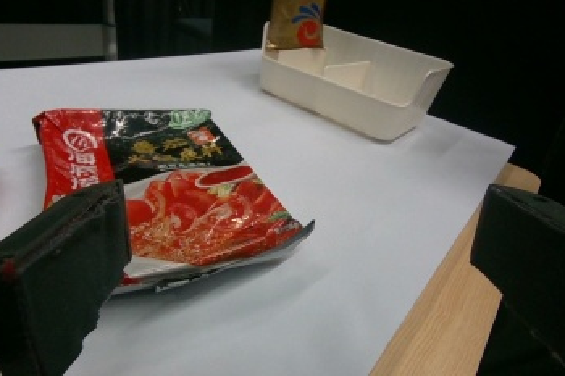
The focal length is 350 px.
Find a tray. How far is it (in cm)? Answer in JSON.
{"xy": [354, 94], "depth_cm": 41.5}
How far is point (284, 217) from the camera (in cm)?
22.1
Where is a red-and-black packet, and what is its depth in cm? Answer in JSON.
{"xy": [170, 189], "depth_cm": 23.6}
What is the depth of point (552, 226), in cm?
6.6
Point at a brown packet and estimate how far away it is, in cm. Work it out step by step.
Position in the image: (297, 15)
Endpoints: (270, 19), (322, 19)
Size in pixels = 322 − 270 = 52 px
True size ≈ 7.2 cm
Depth = focal length × true size ÷ size in pixels = 350 × 7.2 ÷ 52 = 48.5 cm
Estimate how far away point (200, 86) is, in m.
0.490
